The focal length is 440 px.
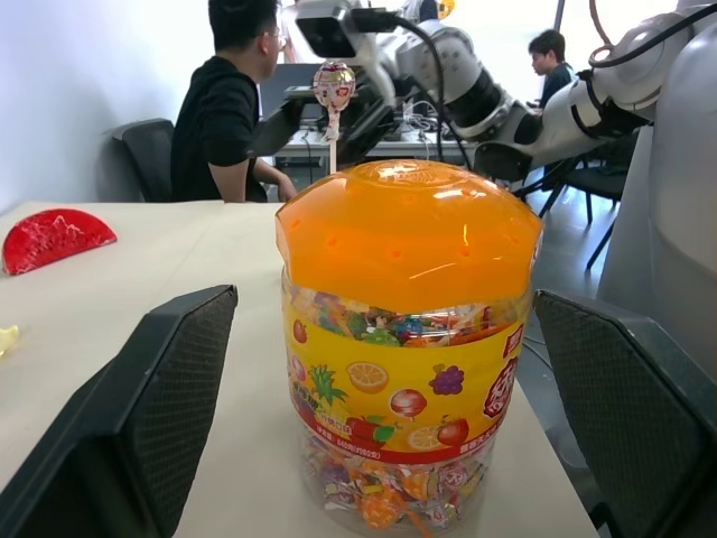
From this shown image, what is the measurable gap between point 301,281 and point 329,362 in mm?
38

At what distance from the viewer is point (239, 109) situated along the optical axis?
1004 mm

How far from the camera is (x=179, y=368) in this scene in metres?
0.070

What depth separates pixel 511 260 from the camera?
18.6cm

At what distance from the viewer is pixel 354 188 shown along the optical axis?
0.206 meters

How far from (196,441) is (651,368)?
0.243ft

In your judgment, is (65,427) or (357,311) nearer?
(65,427)

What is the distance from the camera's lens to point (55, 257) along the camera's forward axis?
59.9cm

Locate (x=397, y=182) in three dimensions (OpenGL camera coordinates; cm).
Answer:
(2.0, 4.2, -20.7)

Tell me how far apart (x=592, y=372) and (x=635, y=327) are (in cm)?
1.2

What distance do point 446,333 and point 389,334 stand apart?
2.4cm

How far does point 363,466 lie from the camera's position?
224 millimetres

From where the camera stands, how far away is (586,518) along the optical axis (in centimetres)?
26.9

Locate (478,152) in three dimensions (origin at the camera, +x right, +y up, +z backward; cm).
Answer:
(13.8, 13.2, -49.1)

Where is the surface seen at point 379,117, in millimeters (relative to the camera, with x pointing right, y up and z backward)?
(19, 124, -354)

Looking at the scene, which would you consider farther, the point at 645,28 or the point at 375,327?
the point at 645,28

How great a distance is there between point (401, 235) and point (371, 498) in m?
0.149

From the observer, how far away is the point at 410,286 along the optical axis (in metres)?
0.176

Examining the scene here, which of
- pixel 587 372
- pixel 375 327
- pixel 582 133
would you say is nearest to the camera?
pixel 587 372

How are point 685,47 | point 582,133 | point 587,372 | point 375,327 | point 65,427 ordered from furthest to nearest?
1. point 582,133
2. point 685,47
3. point 375,327
4. point 587,372
5. point 65,427

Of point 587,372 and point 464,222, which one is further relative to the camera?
point 464,222

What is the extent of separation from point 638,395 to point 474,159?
468 mm

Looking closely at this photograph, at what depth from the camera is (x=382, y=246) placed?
18.1 centimetres
